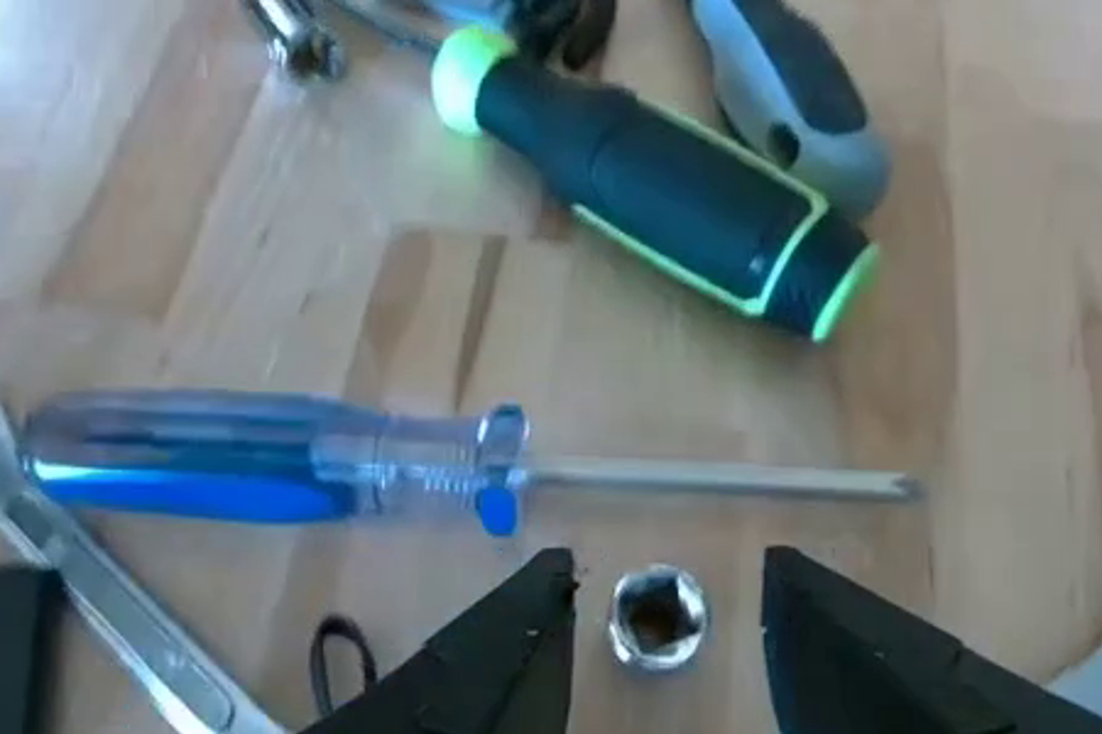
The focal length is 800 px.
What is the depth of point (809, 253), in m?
0.15
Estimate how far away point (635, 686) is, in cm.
14.6
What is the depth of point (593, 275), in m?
0.18
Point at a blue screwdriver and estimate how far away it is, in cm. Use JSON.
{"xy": [248, 456], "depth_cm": 14.3}
